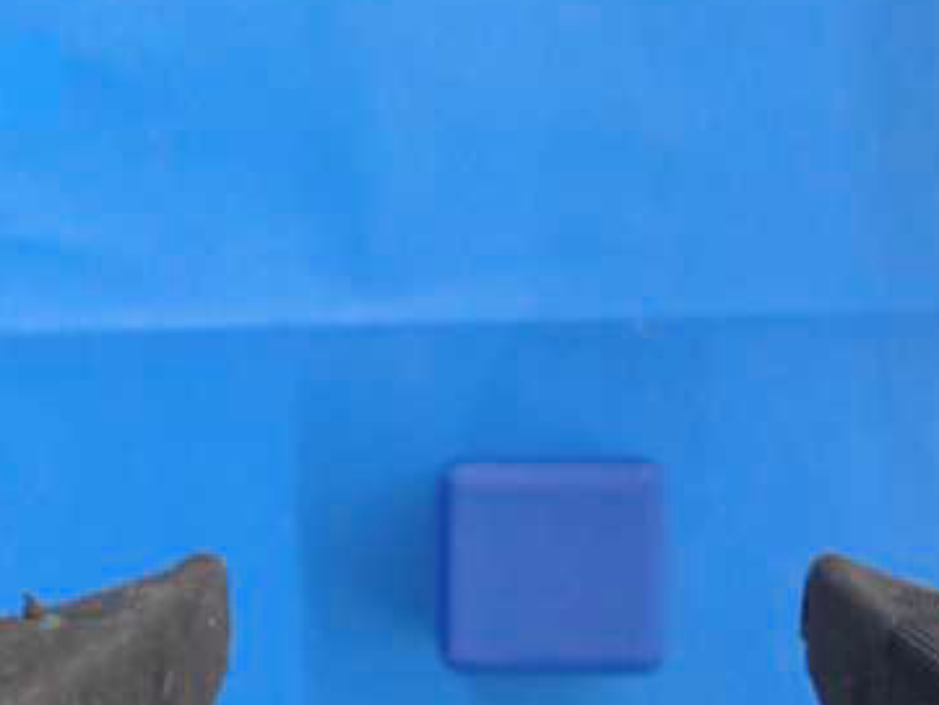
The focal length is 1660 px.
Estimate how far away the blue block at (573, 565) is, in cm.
29.6
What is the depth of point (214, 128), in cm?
33.5
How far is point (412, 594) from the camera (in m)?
0.34
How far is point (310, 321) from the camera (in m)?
0.34
